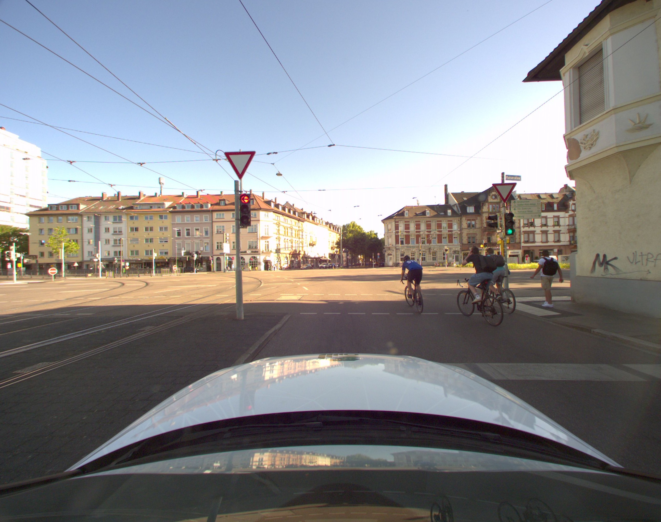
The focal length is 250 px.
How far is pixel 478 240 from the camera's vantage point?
57.1 meters

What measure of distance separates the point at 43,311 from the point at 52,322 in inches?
108

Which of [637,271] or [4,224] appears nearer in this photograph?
[637,271]

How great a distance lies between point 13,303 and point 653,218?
21.8m

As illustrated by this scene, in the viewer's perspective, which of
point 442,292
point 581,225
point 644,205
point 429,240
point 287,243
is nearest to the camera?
point 644,205

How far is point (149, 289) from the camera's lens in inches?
558

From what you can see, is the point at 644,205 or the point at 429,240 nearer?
the point at 644,205

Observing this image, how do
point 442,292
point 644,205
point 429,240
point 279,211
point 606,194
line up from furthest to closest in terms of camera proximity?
point 279,211
point 429,240
point 442,292
point 606,194
point 644,205

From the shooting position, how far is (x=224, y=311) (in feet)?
24.0

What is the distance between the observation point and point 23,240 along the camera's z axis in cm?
6342

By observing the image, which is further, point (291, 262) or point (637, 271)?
point (291, 262)

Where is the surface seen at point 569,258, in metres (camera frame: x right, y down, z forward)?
(7.34, -0.04, 7.74)

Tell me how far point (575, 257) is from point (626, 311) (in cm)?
194

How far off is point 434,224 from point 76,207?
280ft

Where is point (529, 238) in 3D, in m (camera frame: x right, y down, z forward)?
(44.96, -4.80, 57.13)

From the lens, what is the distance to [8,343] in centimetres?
458

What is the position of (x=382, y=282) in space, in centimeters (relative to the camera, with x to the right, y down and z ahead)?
(313, 148, 1621)

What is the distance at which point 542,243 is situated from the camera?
187 ft

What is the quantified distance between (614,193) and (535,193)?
68.8 metres

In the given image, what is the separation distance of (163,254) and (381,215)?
57.5m

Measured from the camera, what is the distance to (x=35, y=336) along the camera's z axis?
498cm

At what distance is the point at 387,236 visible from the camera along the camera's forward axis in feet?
194

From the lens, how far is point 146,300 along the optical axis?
388 inches
